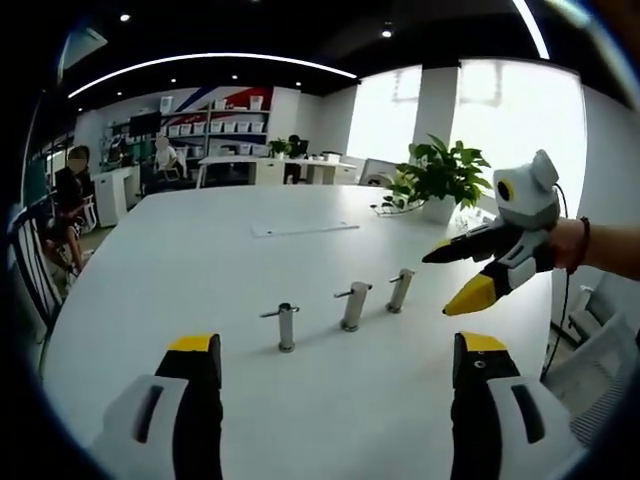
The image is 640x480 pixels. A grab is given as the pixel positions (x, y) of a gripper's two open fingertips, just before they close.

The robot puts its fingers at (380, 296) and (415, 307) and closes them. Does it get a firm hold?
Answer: No

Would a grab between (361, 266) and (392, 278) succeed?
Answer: No

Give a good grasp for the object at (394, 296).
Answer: [[387, 285], [413, 294]]

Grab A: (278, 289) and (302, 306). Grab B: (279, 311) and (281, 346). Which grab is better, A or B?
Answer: B

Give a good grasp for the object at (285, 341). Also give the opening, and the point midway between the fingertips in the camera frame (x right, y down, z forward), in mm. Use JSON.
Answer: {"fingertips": [[271, 317], [301, 339]], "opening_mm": 43, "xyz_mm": [-47, 87, 202]}

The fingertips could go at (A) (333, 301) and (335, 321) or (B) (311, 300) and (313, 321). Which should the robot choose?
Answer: A

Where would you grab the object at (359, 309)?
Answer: [[329, 297], [378, 318]]

